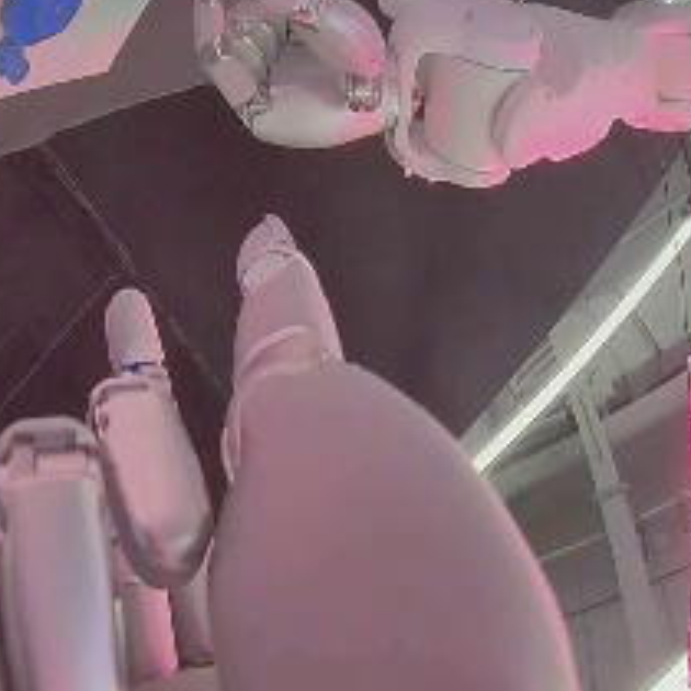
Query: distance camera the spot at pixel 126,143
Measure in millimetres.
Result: Estimated at 841 millimetres.
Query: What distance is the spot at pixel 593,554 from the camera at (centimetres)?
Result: Its depth is about 252.9 centimetres.
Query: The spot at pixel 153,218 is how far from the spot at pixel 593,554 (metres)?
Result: 2.894 metres
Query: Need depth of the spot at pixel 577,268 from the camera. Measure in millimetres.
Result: I'd say 1391 millimetres.
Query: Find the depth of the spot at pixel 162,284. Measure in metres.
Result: It's roughly 0.933 metres from the lens.
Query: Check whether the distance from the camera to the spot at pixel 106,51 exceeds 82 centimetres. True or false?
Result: False.
